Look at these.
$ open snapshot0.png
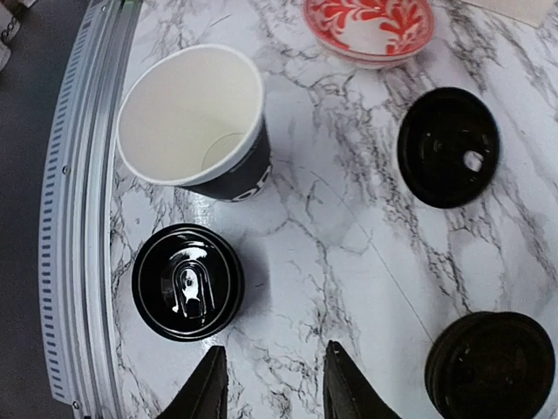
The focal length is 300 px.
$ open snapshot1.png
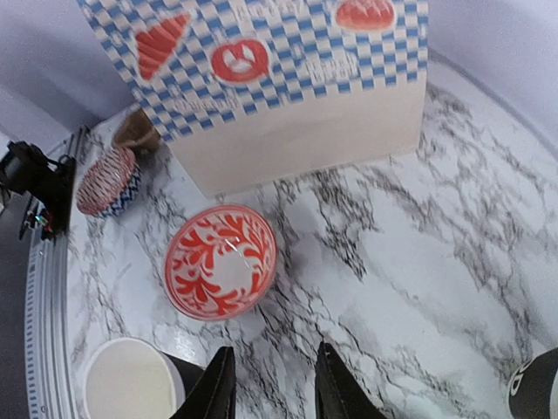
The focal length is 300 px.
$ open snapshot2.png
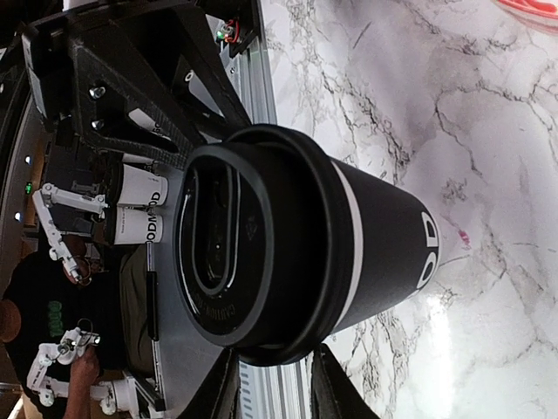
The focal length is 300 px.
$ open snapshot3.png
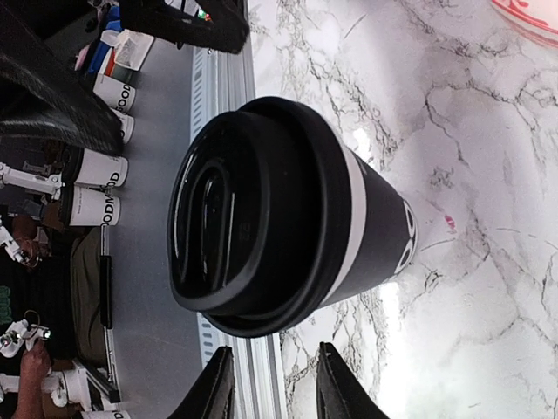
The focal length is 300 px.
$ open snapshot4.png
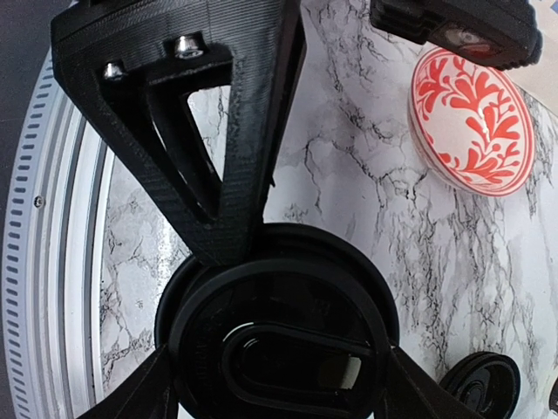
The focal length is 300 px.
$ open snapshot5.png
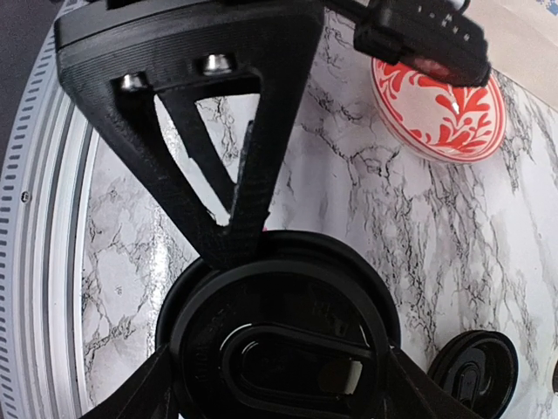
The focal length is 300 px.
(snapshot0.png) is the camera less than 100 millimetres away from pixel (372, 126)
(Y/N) N
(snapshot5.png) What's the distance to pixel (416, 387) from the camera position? about 62 millimetres
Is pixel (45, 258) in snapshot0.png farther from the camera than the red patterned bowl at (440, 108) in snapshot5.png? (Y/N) Y
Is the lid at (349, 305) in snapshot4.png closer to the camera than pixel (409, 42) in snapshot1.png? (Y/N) Y
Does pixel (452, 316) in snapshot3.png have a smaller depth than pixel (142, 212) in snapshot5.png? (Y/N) Y
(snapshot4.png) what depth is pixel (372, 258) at about 211 millimetres
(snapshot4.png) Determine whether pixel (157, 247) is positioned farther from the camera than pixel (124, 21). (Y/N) Y
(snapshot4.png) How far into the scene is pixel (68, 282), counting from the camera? about 206 millimetres
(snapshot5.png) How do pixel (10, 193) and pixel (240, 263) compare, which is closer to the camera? pixel (240, 263)
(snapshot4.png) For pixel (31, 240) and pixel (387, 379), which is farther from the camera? pixel (31, 240)
